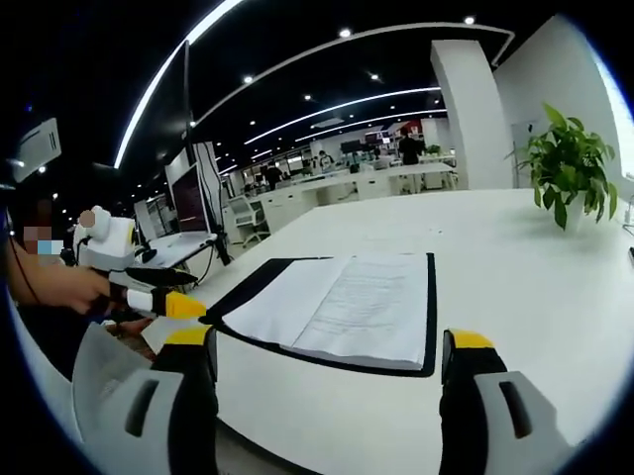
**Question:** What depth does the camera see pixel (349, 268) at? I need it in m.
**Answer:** 0.469

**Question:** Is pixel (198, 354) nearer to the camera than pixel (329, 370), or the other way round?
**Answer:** pixel (198, 354)

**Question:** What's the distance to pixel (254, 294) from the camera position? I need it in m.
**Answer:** 0.476

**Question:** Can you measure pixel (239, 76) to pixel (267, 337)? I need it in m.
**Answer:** 3.802

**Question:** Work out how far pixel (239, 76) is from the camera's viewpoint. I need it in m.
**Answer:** 2.400

